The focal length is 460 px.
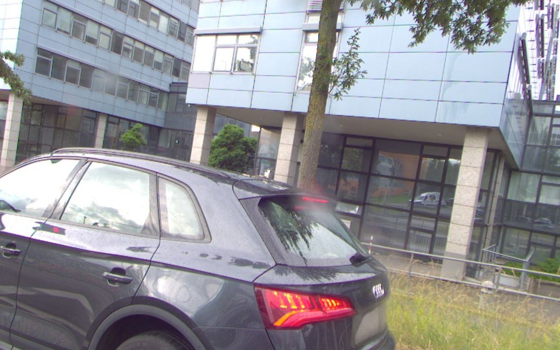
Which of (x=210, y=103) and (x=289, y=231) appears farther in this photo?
(x=210, y=103)

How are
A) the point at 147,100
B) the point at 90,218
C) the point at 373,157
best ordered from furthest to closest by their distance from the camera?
the point at 147,100, the point at 373,157, the point at 90,218

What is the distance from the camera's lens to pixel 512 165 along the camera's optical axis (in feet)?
91.5

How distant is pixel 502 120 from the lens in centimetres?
1601

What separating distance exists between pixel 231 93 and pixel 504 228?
19239mm

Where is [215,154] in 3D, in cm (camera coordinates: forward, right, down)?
(2934, -419, -126)

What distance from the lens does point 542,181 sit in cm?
2884

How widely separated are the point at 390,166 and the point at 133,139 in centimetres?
2049

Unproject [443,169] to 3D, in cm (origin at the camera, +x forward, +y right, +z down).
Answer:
(2660, 907, -28)

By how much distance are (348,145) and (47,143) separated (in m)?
27.2

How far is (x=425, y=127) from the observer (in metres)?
18.7

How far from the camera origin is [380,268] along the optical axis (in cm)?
271

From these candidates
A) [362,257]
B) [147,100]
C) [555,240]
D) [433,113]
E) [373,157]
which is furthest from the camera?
[147,100]

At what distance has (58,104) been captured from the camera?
36326 mm

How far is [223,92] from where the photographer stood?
2173 centimetres

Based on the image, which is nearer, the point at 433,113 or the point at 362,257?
the point at 362,257

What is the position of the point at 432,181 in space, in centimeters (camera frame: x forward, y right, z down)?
(2683, 853, 34)

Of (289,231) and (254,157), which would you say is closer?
(289,231)

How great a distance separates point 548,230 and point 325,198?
30027 millimetres

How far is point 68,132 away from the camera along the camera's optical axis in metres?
37.1

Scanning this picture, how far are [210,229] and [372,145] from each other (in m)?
24.3

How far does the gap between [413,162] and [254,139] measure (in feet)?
38.5

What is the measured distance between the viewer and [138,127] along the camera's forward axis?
35.7 metres
